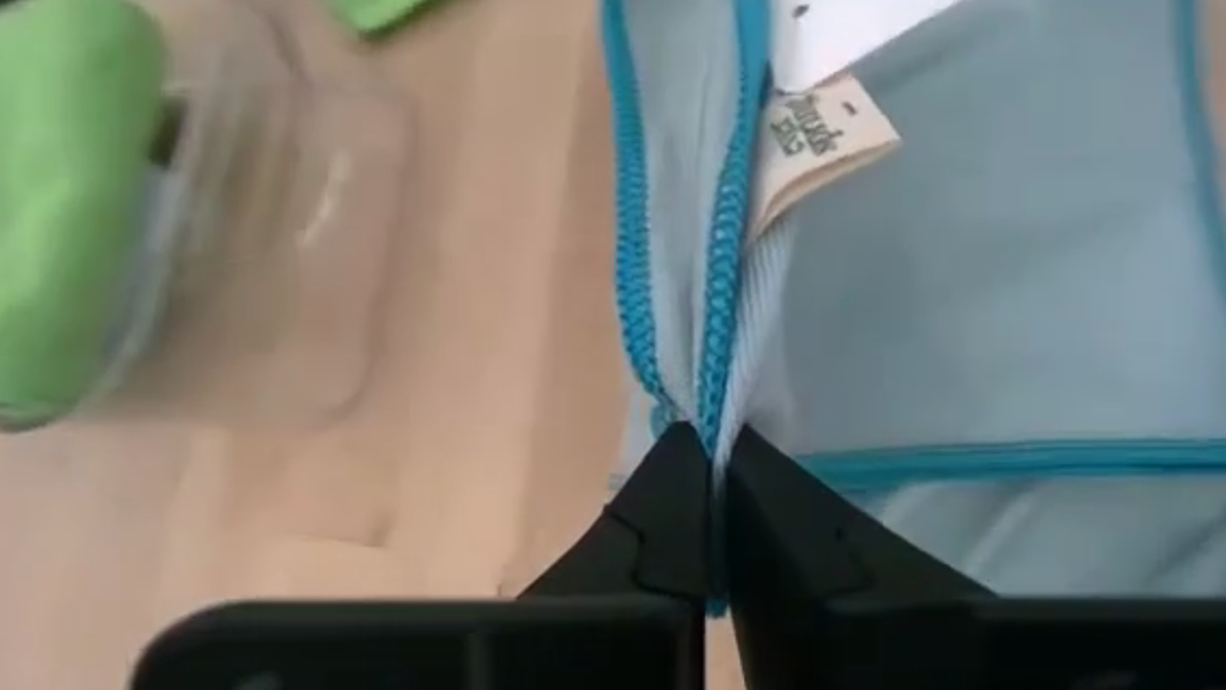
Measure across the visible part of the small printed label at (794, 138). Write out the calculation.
Actual size: about 1.5 cm
Opposite edges: (770, 99), (823, 184)
Size in the image = sqrt((823 - 770)^2 + (184 - 99)^2) = 100 px
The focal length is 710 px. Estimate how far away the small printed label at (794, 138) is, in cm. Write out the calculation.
Distance from the camera = focal length * actual size / size in the image = 710 * 1.5 / 100 = 10.7 cm
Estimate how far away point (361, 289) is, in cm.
27.1
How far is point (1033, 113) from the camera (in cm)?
23.2
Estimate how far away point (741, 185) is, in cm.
10.0
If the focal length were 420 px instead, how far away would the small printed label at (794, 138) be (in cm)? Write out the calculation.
Distance from the camera = focal length * actual size / size in the image = 420 * 1.5 / 100 = 6.3 cm
